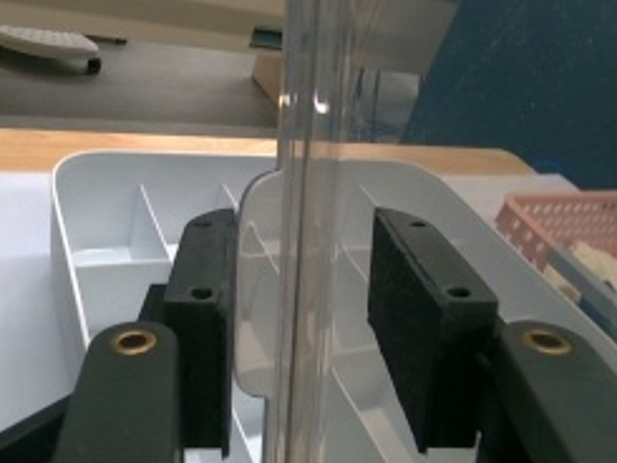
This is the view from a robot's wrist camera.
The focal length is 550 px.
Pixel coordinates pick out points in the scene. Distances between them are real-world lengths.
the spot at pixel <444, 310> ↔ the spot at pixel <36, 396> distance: 0.26 m.
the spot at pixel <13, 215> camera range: 0.37 m.
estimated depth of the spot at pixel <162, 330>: 0.07 m.
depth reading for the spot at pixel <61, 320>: 0.30 m.
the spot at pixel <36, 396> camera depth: 0.27 m.
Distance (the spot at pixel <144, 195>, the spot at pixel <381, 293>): 0.27 m.
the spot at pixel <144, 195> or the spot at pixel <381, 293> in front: The spot at pixel <381, 293>.
